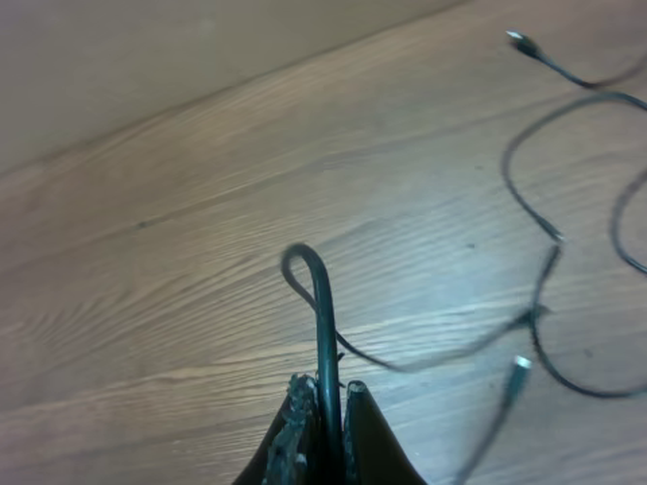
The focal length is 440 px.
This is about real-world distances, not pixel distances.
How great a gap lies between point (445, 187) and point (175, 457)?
1.498ft

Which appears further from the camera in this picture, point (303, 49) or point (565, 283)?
point (303, 49)

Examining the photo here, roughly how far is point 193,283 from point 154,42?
0.306 metres

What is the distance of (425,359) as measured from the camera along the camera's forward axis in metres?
0.472

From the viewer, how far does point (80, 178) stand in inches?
27.00

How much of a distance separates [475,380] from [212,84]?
0.520 metres

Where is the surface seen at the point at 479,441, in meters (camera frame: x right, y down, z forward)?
(0.159, 0.203, 0.438)

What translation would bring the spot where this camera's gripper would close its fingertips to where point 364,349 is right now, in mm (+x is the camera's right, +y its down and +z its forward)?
(43, 87, 400)

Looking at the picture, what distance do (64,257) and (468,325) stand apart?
1.888ft

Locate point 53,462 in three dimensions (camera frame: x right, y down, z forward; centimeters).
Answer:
(-35.2, 28.8, 58.2)

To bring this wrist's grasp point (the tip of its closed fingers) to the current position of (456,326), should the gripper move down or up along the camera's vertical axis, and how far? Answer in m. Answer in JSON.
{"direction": "down", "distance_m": 0.057}

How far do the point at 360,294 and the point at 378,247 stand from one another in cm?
5.9

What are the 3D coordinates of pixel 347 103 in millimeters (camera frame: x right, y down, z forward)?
(32, -184, 576)

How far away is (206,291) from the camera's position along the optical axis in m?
0.573

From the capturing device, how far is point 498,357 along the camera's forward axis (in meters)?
0.451

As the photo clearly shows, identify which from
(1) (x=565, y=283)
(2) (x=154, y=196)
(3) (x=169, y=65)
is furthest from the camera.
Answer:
(2) (x=154, y=196)

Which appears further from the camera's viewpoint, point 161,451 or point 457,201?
point 161,451

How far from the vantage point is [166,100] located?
0.646m

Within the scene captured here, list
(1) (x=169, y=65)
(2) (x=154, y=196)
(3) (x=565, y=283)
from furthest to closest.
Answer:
(2) (x=154, y=196) → (1) (x=169, y=65) → (3) (x=565, y=283)

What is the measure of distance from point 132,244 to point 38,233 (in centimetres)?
18.0

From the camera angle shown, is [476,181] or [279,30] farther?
[279,30]

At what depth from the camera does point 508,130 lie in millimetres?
502

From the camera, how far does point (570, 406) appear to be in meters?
0.421

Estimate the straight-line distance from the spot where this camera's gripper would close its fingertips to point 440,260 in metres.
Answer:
0.418

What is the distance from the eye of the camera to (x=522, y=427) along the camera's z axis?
1.409 feet

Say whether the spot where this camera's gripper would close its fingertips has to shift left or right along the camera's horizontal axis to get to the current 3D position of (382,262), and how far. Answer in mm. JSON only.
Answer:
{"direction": "right", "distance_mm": 66}

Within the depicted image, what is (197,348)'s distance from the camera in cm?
55.8
